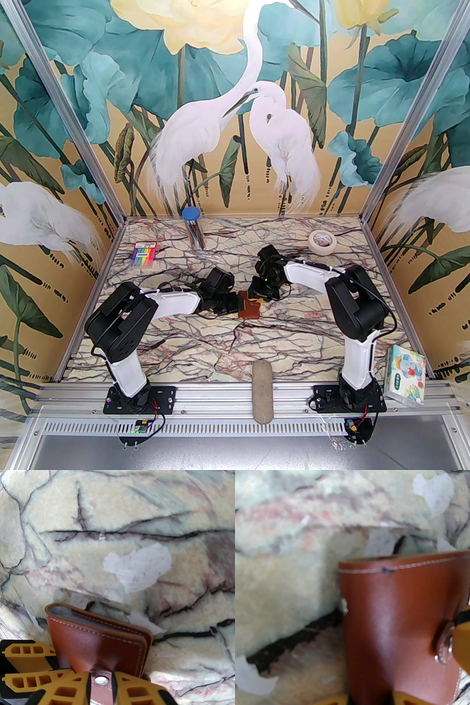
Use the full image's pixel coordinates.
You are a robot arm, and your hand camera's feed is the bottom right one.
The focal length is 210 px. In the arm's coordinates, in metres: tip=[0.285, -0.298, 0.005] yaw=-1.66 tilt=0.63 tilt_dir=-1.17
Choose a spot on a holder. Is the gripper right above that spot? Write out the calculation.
Holder: at (401, 616)
Going straight down, the gripper lands at: (359, 692)
Gap right in the image ≈ 0.008 m
Gap up in the image ≈ 0.040 m
Image right, in the arm's axes = (cos(yaw), sin(yaw)) = (cos(-1.66), sin(-1.66)) = (-0.089, -0.996)
Image up, in the arm's axes = (-sin(yaw), cos(yaw)) = (0.996, -0.089)
Move = gap right × image right + gap up × image up = 0.008 × (-0.089, -0.996) + 0.040 × (0.996, -0.089) = (0.039, -0.012) m
Target = tip + move = (0.285, -0.298) + (0.039, -0.012) = (0.324, -0.310) m
Distance to move = √(0.039² + (-0.012)²) = 0.041 m
Lined up (within 0.02 m)? 0.041 ≥ 0.02, so no
